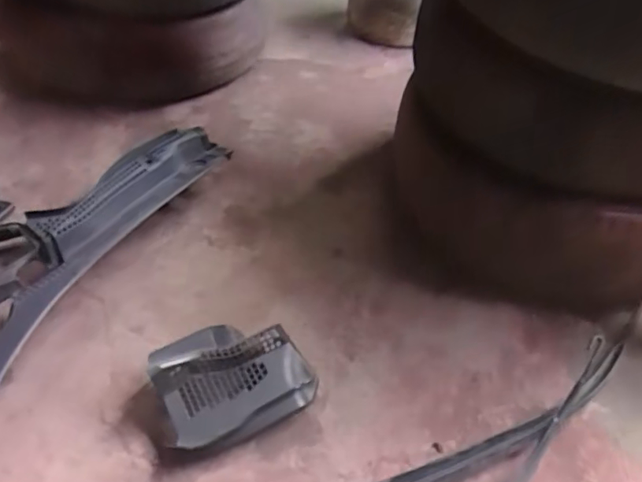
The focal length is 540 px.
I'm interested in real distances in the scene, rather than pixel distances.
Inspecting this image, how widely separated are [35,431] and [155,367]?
0.582 feet

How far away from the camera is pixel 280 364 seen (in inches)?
27.88

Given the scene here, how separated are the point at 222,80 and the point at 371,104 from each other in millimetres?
339

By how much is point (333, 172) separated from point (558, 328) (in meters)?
0.459

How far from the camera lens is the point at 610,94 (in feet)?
2.327

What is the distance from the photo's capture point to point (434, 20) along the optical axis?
0.777m

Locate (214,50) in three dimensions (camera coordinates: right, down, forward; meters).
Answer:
(-0.220, -0.393, 1.106)

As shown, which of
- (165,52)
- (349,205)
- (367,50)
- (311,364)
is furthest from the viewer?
(367,50)

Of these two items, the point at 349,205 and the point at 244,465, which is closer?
the point at 244,465

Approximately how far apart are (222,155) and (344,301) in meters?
0.346

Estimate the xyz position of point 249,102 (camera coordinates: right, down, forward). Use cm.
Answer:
(-15.7, -30.3, 117.6)

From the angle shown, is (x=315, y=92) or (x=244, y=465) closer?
(x=244, y=465)

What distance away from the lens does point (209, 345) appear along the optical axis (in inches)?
28.12

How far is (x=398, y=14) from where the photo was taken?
1297 mm

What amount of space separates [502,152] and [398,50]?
2.197ft

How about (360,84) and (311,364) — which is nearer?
(311,364)

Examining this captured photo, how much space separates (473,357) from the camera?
0.772 meters

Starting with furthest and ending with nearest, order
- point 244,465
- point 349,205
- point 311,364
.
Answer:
1. point 349,205
2. point 311,364
3. point 244,465

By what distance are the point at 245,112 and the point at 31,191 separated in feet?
1.488

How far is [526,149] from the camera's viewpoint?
0.812m

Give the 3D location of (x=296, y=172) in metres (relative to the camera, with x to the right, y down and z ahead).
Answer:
(-0.047, -0.132, 1.040)

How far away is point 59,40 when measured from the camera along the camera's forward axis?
107.7cm

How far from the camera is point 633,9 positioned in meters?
0.606
